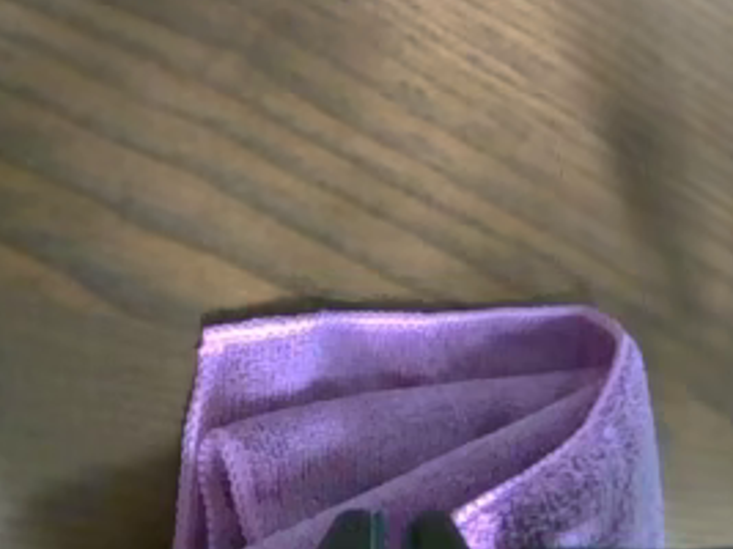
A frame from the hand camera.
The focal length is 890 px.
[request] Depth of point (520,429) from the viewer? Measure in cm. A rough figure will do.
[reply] 22 cm
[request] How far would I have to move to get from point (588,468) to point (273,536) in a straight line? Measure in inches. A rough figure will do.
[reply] 3 in
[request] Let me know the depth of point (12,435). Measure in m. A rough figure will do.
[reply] 0.20 m
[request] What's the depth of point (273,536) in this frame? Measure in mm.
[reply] 202 mm
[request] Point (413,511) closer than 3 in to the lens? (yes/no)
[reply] no
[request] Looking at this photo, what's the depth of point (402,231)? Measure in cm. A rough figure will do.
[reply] 25 cm
